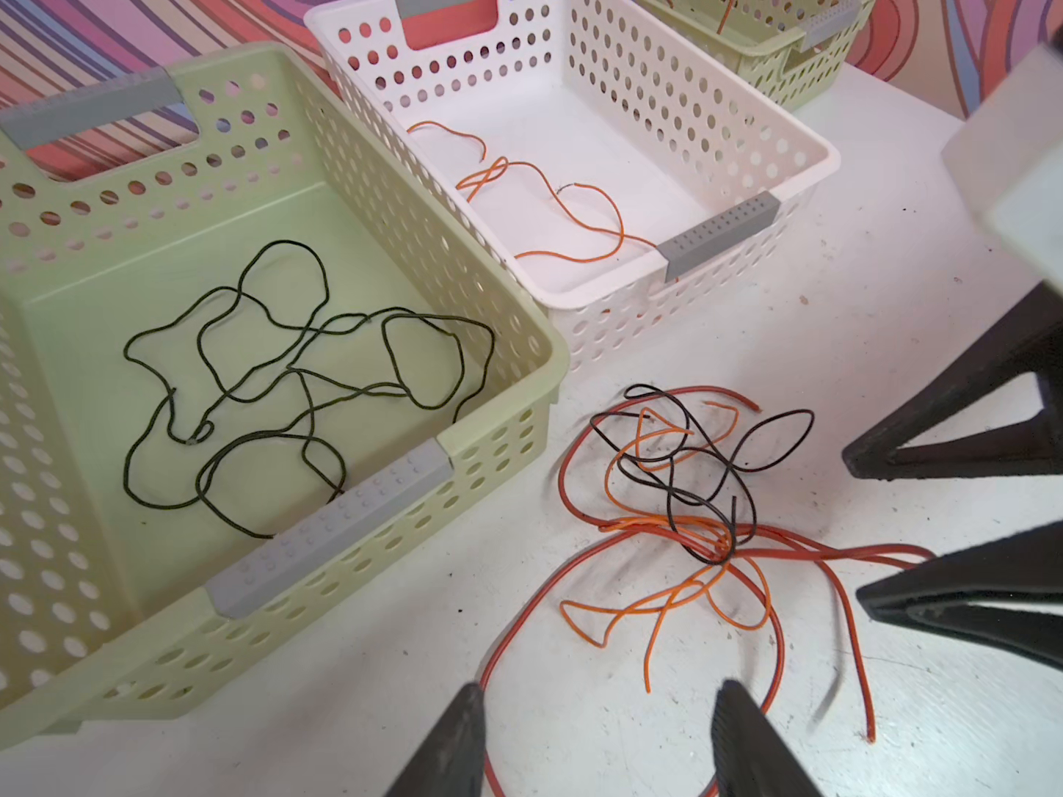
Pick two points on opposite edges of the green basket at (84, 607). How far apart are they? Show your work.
Actual size: about 29.5 cm
Edges: (122, 81), (275, 647)
Size in pixels = sqrt((275 - 122)^2 + (647 - 81)^2) = 586 px
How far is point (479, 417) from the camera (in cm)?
18.5
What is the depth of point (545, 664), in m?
0.22
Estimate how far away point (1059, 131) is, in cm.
7.2
